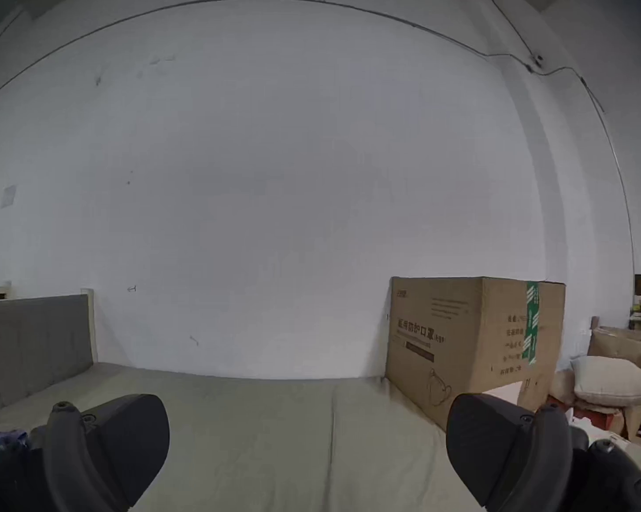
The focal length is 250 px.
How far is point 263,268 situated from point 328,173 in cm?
55.0

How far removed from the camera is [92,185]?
37.61 inches

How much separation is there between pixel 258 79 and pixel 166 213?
89.1cm

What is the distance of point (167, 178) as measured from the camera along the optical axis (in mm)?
1040

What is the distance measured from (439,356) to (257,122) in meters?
1.302

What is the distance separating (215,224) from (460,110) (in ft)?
5.449

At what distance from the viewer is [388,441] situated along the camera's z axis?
1.849 feet

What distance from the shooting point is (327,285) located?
3.709 ft

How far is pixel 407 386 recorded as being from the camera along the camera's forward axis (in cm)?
89.8

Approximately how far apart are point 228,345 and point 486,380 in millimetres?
1018

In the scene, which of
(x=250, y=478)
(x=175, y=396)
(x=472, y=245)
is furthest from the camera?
(x=472, y=245)

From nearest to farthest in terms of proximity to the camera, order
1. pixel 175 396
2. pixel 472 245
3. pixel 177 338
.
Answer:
pixel 175 396 → pixel 177 338 → pixel 472 245

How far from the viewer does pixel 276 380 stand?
40.17 inches

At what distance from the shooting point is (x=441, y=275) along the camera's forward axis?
121.3cm

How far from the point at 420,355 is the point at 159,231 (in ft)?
4.119

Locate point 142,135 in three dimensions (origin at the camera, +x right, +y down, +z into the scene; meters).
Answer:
(-0.944, -0.683, 1.030)

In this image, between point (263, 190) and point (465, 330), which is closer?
point (465, 330)

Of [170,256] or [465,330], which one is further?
[170,256]

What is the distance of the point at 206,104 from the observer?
1.104 m

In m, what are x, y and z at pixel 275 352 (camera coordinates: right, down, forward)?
(-0.201, 0.433, 1.057)

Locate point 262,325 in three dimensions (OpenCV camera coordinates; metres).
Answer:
(-0.258, 0.307, 1.061)

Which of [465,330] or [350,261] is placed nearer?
[465,330]

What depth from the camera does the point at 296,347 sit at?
3.531 ft
